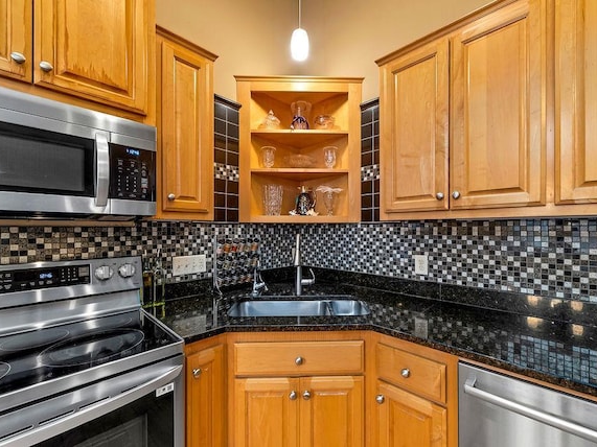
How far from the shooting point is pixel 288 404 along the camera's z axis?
138cm

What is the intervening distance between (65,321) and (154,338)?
1.53 feet

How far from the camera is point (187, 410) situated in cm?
123

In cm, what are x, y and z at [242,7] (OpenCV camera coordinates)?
(-38, -145, 216)

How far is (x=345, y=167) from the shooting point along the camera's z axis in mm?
1932

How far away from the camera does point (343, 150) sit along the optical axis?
77.5 inches

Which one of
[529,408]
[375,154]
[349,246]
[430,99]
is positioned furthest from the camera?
[349,246]

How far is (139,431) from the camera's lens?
3.31 ft

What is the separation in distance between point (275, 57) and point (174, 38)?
1.06 metres

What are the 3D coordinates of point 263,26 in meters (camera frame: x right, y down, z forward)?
(-0.24, -1.41, 2.29)

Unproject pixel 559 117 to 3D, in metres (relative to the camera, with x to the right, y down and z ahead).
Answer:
(0.89, -0.36, 1.06)

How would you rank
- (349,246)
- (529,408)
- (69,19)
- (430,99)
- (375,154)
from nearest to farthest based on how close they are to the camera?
(529,408) < (69,19) < (430,99) < (375,154) < (349,246)

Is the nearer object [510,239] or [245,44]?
[510,239]

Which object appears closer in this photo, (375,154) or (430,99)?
(430,99)

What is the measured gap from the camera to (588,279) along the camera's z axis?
1252 millimetres

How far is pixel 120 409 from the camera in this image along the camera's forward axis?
0.96 meters

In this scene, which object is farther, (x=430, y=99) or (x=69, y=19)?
(x=430, y=99)

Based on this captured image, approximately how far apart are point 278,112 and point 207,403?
1683mm

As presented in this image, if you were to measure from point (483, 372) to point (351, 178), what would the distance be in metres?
1.17

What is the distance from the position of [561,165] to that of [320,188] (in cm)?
126

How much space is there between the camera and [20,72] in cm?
101

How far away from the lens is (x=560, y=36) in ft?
3.46

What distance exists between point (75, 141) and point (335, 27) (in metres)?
1.93
